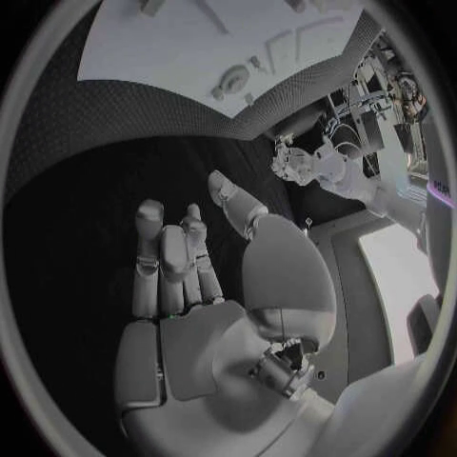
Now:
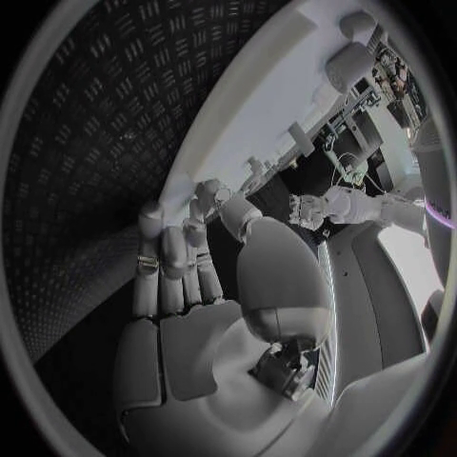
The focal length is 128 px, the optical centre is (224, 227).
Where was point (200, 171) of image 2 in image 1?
moved
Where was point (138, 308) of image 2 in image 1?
on the gripper
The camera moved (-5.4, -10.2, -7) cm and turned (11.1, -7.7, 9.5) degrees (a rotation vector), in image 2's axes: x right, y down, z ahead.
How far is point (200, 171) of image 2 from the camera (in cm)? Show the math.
Same point in image 1: it moved, so can't triangulate
Estimated depth ≈ 8.0 cm
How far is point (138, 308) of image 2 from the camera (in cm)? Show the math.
Same point in image 1: it moves with the camera, so can't triangulate
Estimated depth ≈ 7.0 cm
